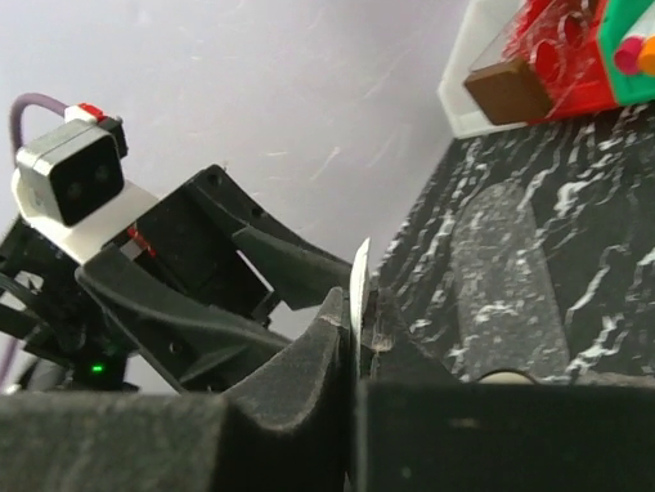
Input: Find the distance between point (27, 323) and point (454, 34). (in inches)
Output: 23.4 in.
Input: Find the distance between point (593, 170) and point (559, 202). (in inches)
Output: 1.8 in.
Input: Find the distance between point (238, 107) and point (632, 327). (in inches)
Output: 19.6 in.
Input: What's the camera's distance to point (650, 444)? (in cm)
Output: 3.0 cm.
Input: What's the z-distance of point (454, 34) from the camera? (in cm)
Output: 71.6 cm.
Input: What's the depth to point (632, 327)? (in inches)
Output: 16.5 in.
